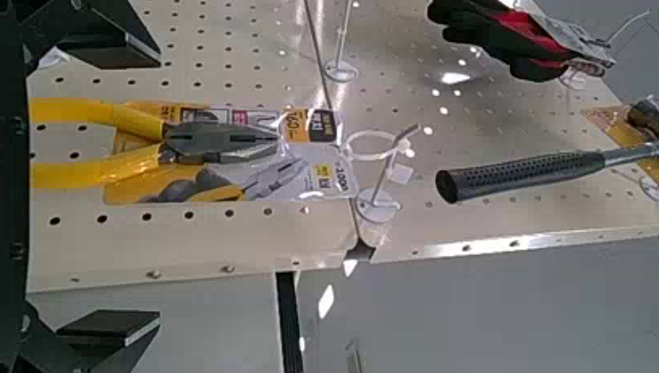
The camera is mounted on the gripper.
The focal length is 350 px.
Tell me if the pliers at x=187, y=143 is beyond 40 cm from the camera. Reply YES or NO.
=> NO
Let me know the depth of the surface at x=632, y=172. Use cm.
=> 38.2 cm
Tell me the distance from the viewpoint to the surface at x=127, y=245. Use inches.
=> 9.4 in
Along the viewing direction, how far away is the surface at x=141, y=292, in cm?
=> 24.6 cm
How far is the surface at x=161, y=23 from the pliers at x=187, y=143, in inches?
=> 10.6 in
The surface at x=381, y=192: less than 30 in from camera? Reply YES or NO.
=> YES
